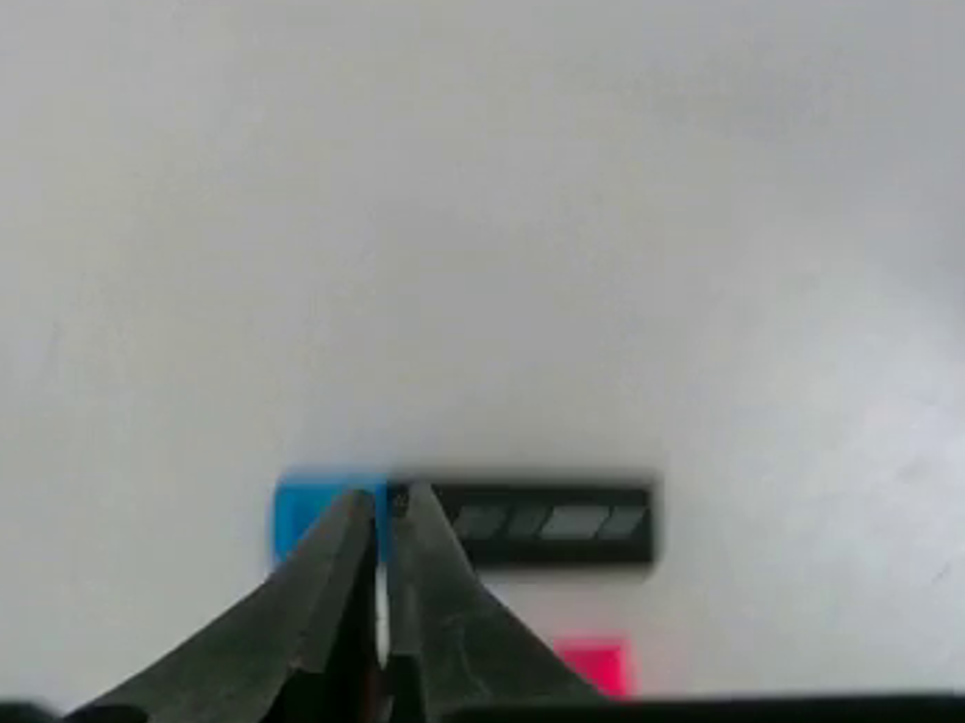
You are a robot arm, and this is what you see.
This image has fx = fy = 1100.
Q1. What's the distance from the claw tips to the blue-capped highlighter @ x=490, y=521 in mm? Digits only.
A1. 143

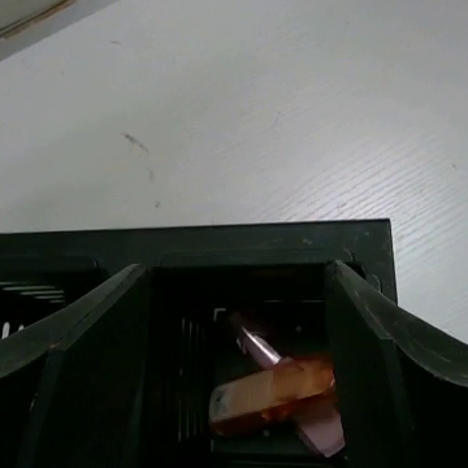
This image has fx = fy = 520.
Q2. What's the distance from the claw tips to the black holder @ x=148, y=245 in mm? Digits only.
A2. 49

